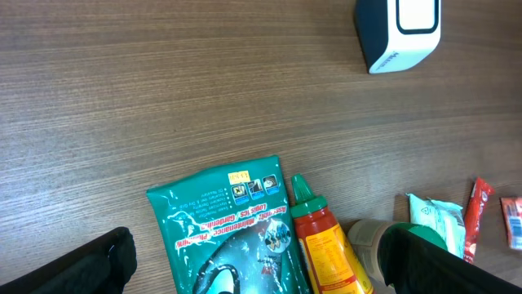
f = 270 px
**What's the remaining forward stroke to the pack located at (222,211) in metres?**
Around 0.137 metres to go.

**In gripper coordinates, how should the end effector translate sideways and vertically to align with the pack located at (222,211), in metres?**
It's 0.039 metres left and 0.099 metres down.

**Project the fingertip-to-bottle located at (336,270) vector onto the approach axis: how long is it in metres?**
Around 0.106 metres to go.

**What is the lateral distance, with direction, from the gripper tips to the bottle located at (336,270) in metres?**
Roughly 0.073 metres right.

